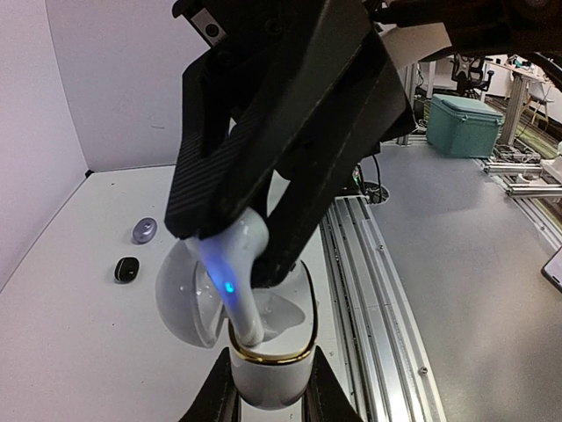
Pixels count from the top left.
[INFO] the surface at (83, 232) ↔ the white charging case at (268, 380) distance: 0.726 m
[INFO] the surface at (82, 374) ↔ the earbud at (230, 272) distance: 0.472 m
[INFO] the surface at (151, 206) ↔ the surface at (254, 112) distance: 0.705 m
